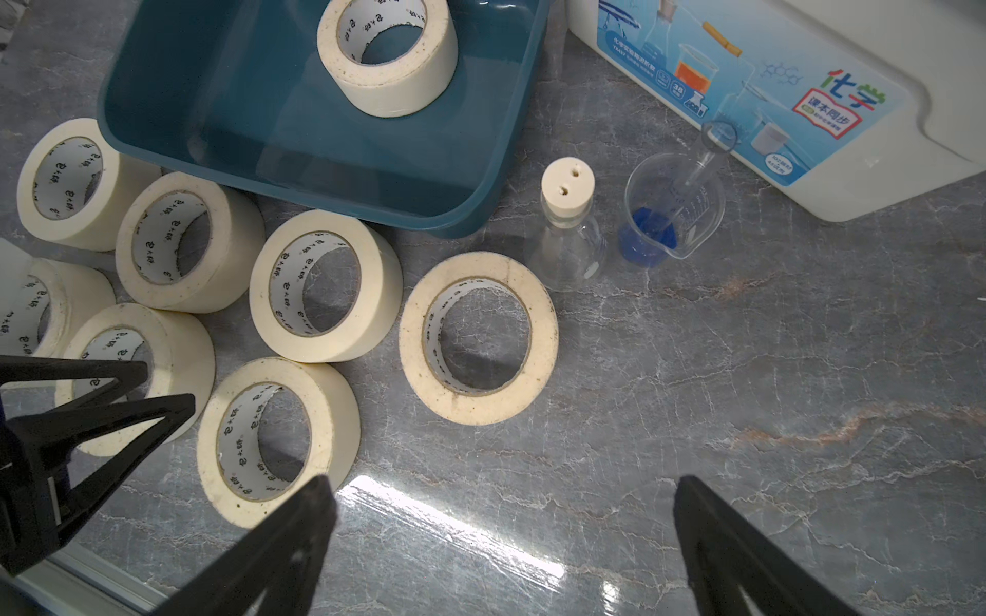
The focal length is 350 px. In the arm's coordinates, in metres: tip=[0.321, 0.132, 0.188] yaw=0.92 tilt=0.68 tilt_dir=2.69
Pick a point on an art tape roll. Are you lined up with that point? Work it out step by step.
Art tape roll: pixel (467, 272)
Going straight down, the gripper lands at: (538, 419)
Gap right in the picture: about -0.050 m
Gap up in the picture: about 0.100 m
Picture right, in the arm's axes = (cos(yaw), sin(yaw)) = (cos(0.92), sin(0.92)) = (0.606, 0.796)
Picture up, in the arm's axes = (-sin(yaw), cos(yaw)) = (-0.796, 0.606)
Move = gap right * picture right + gap up * picture up = -0.050 * (0.606, 0.796) + 0.100 * (-0.796, 0.606) = (-0.110, 0.021) m
Target = tip + move = (0.321, 0.132) + (-0.110, 0.021) = (0.211, 0.153) m
Length of the move = sqrt((-0.110)^2 + 0.021^2) = 0.112 m
Lined up (within 0.02 m)? 0.112 >= 0.02, so no
